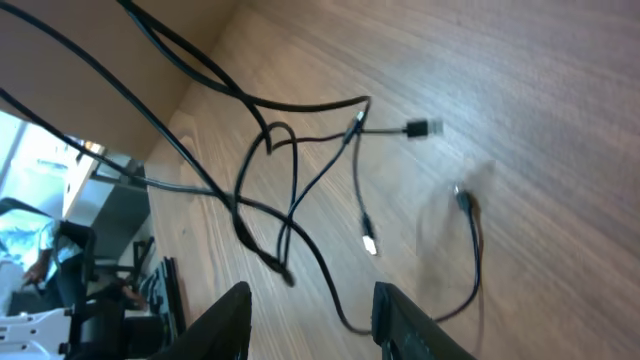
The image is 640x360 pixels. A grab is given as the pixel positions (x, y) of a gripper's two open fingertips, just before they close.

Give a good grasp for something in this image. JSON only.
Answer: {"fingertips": [[283, 231], [292, 209]]}

